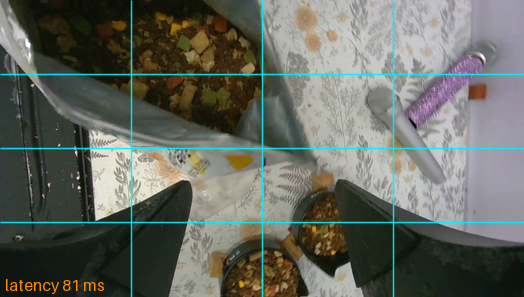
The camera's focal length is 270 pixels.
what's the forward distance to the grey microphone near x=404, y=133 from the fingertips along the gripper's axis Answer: 0.253 meters.
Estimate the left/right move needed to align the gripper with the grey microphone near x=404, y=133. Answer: 0.254 meters right.
